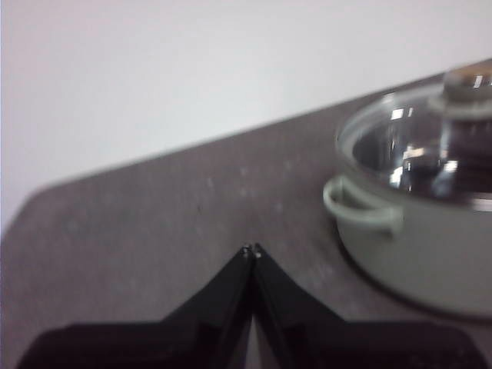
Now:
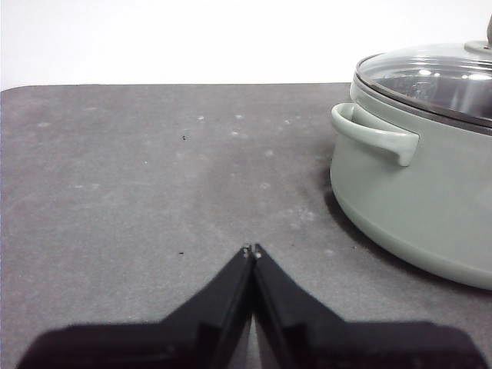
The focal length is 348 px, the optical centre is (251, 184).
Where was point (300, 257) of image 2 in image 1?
hidden
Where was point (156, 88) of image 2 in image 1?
[162, 156]
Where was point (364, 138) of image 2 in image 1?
[355, 219]
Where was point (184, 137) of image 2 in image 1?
[199, 208]
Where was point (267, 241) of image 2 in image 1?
hidden
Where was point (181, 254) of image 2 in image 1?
hidden
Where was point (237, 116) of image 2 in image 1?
[241, 171]
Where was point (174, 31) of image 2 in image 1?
[167, 102]
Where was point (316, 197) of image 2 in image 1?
[330, 247]
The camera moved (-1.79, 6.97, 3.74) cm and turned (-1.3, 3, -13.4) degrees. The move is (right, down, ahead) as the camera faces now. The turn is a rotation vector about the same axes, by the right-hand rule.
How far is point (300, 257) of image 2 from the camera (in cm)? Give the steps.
In image 1: hidden, so can't triangulate
Depth ≈ 30.0 cm
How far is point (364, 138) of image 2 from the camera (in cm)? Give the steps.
In image 1: (355, 219)
Lens distortion: small
Corrected for the turn = (355, 219) rotated by (1.3, -3, 13.4) degrees = (326, 231)
Disparity in y = 231 - 138 = 93 px
Pixels from centre = 231 - 184 = 47 px
Depth = (focal length * move down - pixels from centre * move ahead) / disparity = (348 * 6.97 - 47 * 3.74) / 93 = (2425.56 - 175.78) / 93 = 2249.78 / 93 = 24.2 cm
